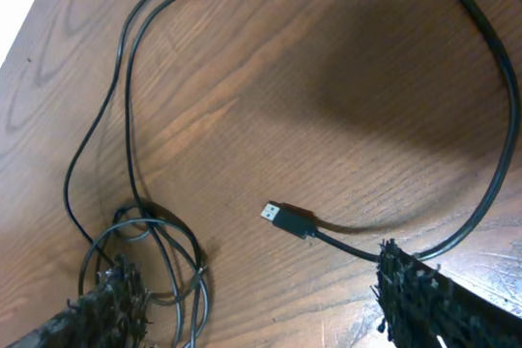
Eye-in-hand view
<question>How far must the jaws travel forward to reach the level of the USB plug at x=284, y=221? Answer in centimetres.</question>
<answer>12.8cm</answer>
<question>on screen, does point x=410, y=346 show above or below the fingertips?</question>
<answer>Below</answer>
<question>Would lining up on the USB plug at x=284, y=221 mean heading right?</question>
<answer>Yes</answer>
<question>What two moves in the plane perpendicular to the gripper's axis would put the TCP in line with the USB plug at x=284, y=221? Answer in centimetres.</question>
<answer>2.5cm to the right; 6.0cm down</answer>
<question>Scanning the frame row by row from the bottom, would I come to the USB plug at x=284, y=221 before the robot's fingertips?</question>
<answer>No</answer>
